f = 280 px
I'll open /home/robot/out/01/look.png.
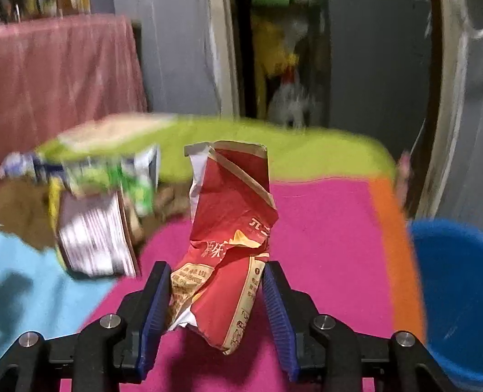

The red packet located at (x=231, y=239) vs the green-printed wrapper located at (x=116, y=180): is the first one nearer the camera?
Yes
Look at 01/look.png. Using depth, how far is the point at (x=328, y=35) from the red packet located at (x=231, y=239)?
It's about 110.0 centimetres.
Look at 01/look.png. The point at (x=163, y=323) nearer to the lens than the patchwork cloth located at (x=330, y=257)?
Yes
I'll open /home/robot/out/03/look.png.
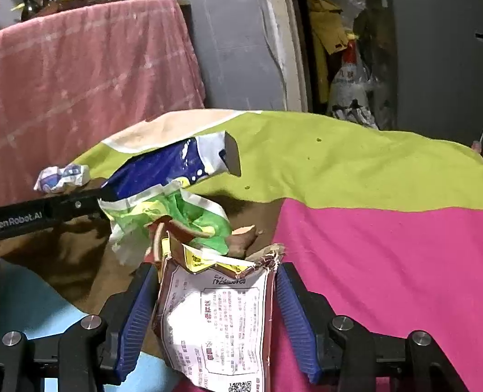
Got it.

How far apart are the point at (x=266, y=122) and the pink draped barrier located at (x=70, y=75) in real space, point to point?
roughly 29.3 centimetres
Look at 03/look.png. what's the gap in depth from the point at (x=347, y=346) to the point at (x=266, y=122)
The point at (x=266, y=122) sits 28.6 centimetres further back.
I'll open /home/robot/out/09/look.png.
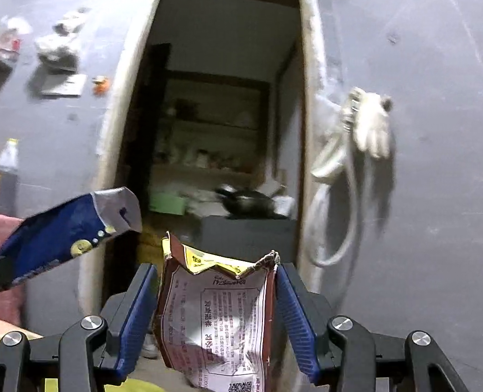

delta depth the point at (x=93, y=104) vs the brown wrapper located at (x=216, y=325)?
It's 72.2 centimetres deeper.
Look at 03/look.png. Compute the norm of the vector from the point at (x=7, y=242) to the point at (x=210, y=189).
It comes to 22.6 centimetres.
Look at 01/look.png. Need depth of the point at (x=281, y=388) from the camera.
Somewhere near 11.3 centimetres.
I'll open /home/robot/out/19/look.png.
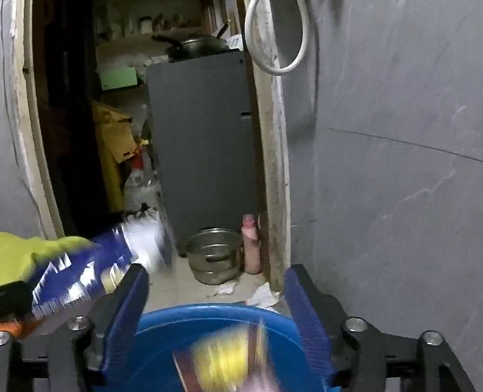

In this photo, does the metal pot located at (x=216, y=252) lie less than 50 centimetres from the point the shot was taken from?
No
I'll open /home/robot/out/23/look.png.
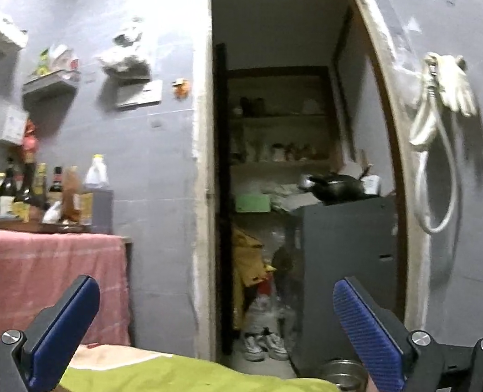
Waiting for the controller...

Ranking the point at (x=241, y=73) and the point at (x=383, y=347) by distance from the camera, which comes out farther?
Looks like the point at (x=241, y=73).
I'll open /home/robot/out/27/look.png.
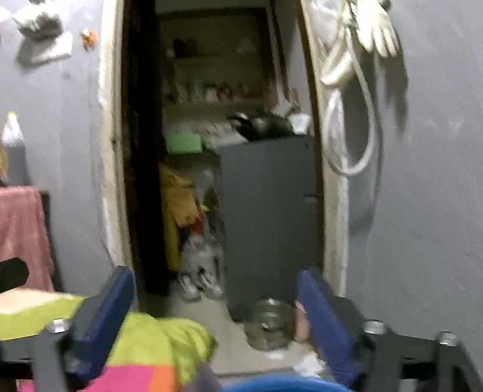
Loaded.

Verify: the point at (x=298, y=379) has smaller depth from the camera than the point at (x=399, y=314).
Yes
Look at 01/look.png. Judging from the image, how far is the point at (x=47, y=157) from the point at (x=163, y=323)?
Somewhere around 37.9 centimetres.
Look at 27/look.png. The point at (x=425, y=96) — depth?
Somewhere near 52.6 centimetres.
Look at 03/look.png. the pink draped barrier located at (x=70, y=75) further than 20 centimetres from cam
Yes
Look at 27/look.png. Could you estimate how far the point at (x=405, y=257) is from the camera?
Maybe 66.2 centimetres.
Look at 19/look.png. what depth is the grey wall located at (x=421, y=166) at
Maybe 41.6 centimetres.
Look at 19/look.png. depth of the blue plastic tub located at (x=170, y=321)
It's roughly 31.7 centimetres from the lens.
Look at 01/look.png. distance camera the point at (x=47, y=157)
The depth is 34.3 centimetres.
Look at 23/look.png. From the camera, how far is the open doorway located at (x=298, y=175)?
214.2 centimetres or so.
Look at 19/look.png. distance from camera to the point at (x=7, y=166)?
About 61.2 centimetres.
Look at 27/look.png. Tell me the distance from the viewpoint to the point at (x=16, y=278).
Depth: 13.1 centimetres.
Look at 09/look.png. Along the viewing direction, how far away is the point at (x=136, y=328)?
About 8.1 centimetres.
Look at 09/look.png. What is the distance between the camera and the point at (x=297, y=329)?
About 8.7 centimetres.
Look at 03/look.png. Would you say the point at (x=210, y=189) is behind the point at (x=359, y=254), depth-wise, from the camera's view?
Yes
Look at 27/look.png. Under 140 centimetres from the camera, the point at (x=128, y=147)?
Yes
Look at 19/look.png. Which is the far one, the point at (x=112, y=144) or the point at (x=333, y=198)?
It would be the point at (x=112, y=144).
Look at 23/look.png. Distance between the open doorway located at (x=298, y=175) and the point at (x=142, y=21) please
Around 156.1 centimetres, point to point.
